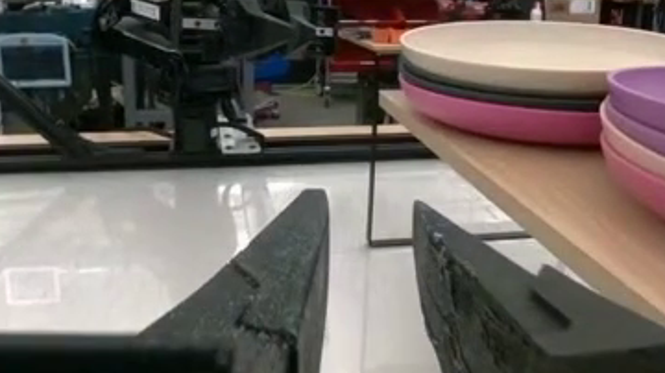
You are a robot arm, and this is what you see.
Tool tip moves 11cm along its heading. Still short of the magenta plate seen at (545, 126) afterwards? yes
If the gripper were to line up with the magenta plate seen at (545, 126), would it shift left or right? right
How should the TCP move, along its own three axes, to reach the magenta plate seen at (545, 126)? 13.2cm to the right / 7.8cm down / 23.0cm forward
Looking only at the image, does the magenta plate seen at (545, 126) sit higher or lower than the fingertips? higher
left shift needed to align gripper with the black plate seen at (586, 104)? no
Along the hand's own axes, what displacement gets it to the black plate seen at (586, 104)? 15.0cm to the right / 6.1cm down / 22.3cm forward
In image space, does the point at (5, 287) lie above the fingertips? no
